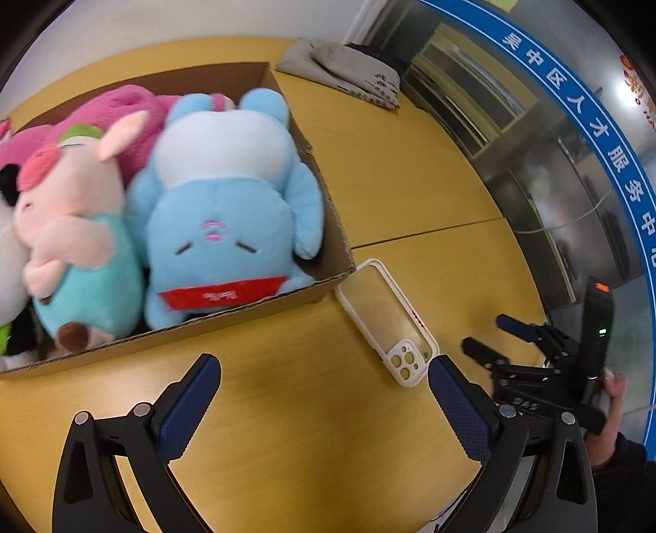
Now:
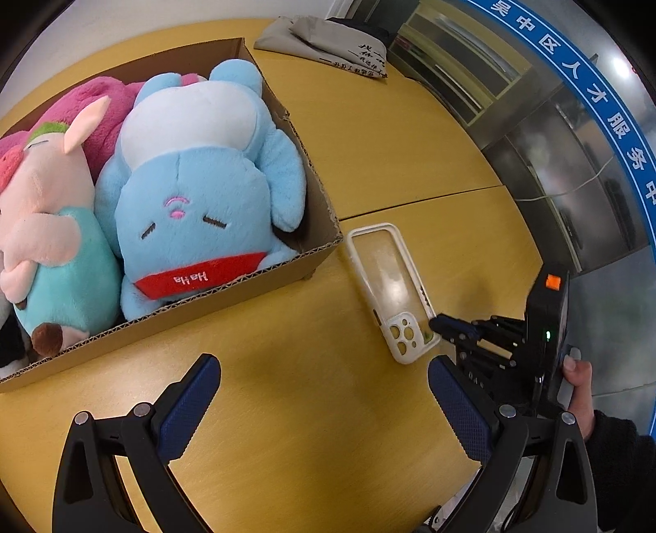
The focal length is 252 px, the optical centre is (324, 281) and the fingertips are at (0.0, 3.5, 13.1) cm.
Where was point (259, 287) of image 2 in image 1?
[277, 307]
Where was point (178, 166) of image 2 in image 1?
[216, 192]
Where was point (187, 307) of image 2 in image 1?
[212, 320]
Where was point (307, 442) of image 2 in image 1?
[306, 450]
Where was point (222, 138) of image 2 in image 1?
[256, 170]
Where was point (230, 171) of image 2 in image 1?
[262, 202]
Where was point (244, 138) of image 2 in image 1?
[274, 171]
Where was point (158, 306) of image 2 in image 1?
[185, 318]
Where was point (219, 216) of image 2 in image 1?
[251, 242]
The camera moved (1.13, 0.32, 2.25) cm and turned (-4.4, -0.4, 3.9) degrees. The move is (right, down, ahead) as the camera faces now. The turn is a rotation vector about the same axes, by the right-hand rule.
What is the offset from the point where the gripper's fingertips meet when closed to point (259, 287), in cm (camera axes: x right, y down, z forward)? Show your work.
Match in image 1: (277, 307)
Lens distortion: small
Corrected for the turn = (277, 307) rotated by (4.4, 0.4, -3.9) degrees = (280, 291)
Disparity in x = 280 - 259 = 21 px
Pixels from centre = 280 - 324 = -44 px
Depth = (focal length * move right - pixels from centre * move ahead) / disparity = (252 * 1.13 - (-44) * 2.25) / 21 = (284.76 - (-99)) / 21 = 383.76 / 21 = 18.3 cm
Right of the camera ~ -4.9 cm
Down from the camera ~ 0.4 cm
From the fingertips = (right, down, depth) - fingertips = (-4.9, 0.4, 18.3) - (0.0, 3.5, 13.1) = (-4.9, -3.1, 5.2) cm
If I closed now, would that point be between the fingertips? no
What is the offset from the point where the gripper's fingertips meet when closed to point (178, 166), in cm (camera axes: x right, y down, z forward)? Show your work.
Match in image 1: (216, 192)
Lens distortion: too large to triangulate
Estimated depth ~ 11.3 cm
Right of the camera ~ -8.2 cm
Down from the camera ~ -6.5 cm
From the fingertips = (right, down, depth) - fingertips = (-8.2, -6.5, 11.3) - (0.0, 3.5, 13.1) = (-8.2, -10.0, -1.8) cm
If I closed now, would that point be between the fingertips? no
